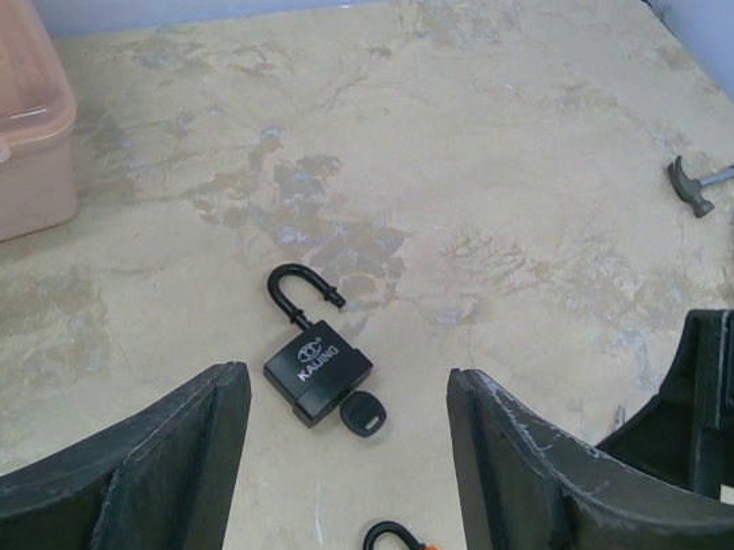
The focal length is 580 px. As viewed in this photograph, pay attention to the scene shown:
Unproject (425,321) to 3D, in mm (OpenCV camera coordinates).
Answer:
(44, 35, 434)

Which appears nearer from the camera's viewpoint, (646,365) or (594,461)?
(594,461)

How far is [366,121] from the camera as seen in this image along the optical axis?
520 millimetres

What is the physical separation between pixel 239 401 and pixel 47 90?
0.832 feet

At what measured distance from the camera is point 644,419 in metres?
0.27

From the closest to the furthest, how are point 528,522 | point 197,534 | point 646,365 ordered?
1. point 528,522
2. point 197,534
3. point 646,365

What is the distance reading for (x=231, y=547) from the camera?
331 mm

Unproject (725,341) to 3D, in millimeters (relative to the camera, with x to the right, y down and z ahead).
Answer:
(147, 27, 233)

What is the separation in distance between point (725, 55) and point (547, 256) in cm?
46.1

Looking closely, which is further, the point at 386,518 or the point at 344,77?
the point at 344,77

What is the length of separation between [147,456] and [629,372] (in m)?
0.44

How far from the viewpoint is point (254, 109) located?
0.50 metres

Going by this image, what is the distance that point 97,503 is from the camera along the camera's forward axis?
6.9 centimetres

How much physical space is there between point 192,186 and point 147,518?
389 mm

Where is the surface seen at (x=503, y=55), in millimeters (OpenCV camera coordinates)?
(146, -233, 615)

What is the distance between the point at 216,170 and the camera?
0.46 m

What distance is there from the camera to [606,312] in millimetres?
478

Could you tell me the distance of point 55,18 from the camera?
1.562 feet

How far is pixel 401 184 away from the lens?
49.4 centimetres

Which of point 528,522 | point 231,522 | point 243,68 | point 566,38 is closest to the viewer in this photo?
point 528,522

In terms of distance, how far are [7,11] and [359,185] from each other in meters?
0.27

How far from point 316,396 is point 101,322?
5.86 inches

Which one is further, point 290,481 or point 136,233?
point 136,233
